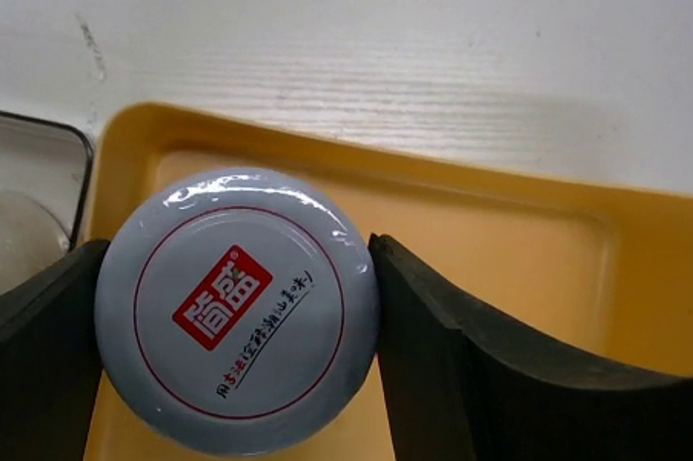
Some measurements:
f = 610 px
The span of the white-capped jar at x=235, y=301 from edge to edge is 6 cm.
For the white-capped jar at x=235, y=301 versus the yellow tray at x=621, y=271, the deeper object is the yellow tray.
